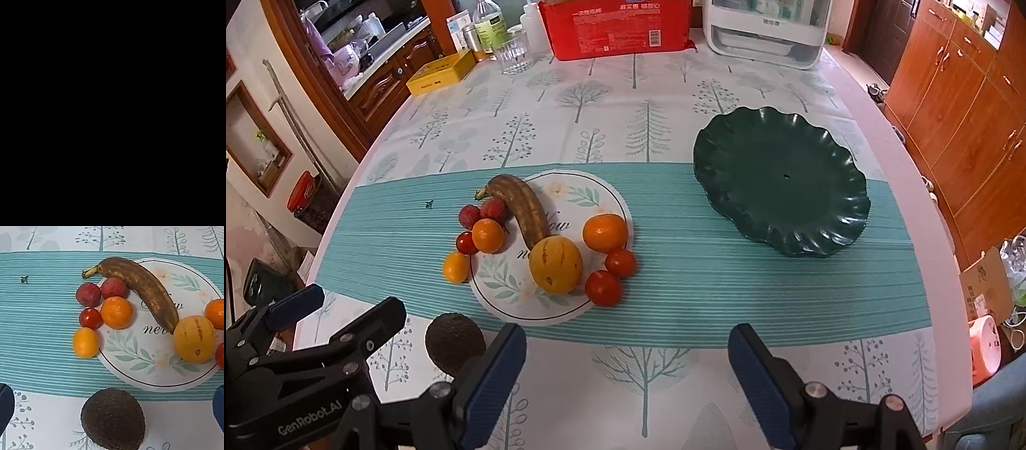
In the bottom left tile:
dist the round white leaf-print mat @ (154,363) to the point at (79,331)? 9.7cm
dist the point at (102,367) to the point at (46,332)? 8.8cm
dist the point at (55,447) to the point at (105,436)? 7.8cm
dist the point at (66,326) to the point at (173,240)? 23.3cm
Check whether the distance from the camera to the round white leaf-print mat @ (154,363) is below 63cm. yes
For the point at (105,436) and the point at (66,326), whose distance to the camera is larger? the point at (66,326)
